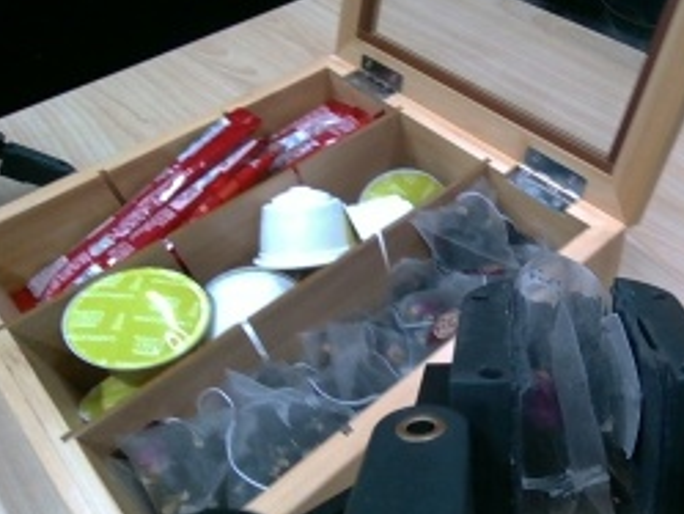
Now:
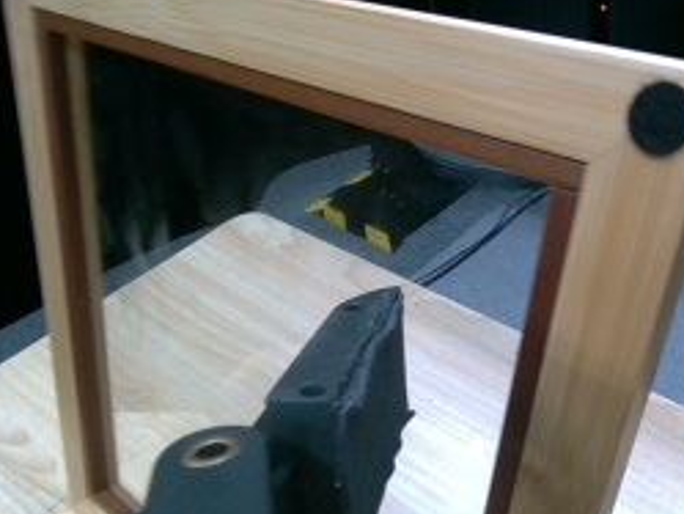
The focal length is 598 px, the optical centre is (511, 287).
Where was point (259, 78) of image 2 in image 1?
out of view
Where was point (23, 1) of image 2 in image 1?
out of view
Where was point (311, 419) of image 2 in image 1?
on the gripper
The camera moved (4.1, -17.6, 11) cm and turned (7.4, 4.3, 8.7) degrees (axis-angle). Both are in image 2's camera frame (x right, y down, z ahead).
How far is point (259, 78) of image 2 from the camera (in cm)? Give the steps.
Same point in image 1: out of view, so can't triangulate
Estimated depth ≈ 12.3 cm
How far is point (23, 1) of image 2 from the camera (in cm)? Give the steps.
Same point in image 1: out of view, so can't triangulate
Estimated depth ≈ 17.8 cm
